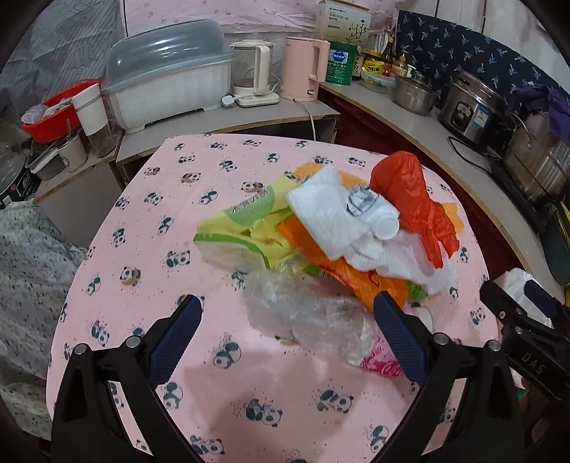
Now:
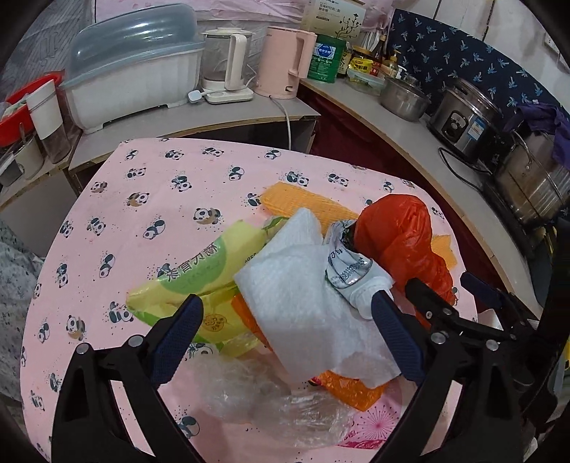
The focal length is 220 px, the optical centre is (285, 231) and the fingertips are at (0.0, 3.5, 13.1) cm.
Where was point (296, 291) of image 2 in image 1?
[327, 199]
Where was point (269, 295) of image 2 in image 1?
[308, 202]
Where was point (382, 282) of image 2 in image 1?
[388, 209]
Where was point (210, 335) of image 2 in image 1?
[262, 249]
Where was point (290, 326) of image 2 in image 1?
[324, 217]
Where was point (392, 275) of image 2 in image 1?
[397, 208]
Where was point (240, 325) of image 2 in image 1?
[285, 244]
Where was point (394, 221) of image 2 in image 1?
[393, 166]
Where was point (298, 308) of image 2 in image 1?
[328, 207]
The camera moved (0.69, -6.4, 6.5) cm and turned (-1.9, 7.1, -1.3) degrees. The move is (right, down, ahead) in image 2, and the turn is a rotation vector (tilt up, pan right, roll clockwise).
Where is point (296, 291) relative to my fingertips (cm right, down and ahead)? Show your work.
Same point in image 1: (327, 199)
Lens distortion: small
Corrected for the turn = (327, 199) rotated by (1.9, -7.1, 1.3) degrees = (300, 193)
Shift in y = 193 - 291 = -98 px
Pixels from centre = 193 - 231 = -38 px
Depth = (focal length * move down - pixels from centre * move ahead) / shift = (220 * (-6.4) - (-38) * 6.5) / (-98) = (-1408 - (-247)) / (-98) = -1161 / (-98) = 11.8 cm
Right of the camera = (x - centre x) * depth / focal length = (296 - 285) * 11.8 / 220 = 0.6 cm
Down from the camera = (y - centre y) * depth / focal length = (291 - 231) * 11.8 / 220 = 3.2 cm
Offset = (right, down, depth) - fingertips = (0.6, 3.2, 11.8) - (0.0, 3.5, 13.1) = (0.6, -0.3, -1.3) cm
If I closed now, would that point be between the fingertips? yes
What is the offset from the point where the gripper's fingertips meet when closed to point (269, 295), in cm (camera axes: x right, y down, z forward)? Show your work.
Same point in image 1: (308, 202)
Lens distortion: small
Corrected for the turn = (308, 202) rotated by (1.9, -7.1, 1.3) degrees = (281, 195)
Shift in y = 195 - 295 = -100 px
Pixels from centre = 195 - 231 = -36 px
Depth = (focal length * move down - pixels from centre * move ahead) / shift = (220 * (-6.4) - (-36) * 6.5) / (-100) = (-1408 - (-234)) / (-100) = -1174 / (-100) = 11.7 cm
Right of the camera ~ -0.9 cm
Down from the camera ~ 3.6 cm
Offset = (right, down, depth) - fingertips = (-0.9, 3.6, 11.7) - (0.0, 3.5, 13.1) = (-0.9, 0.1, -1.4) cm
If I closed now, would that point be between the fingertips? yes
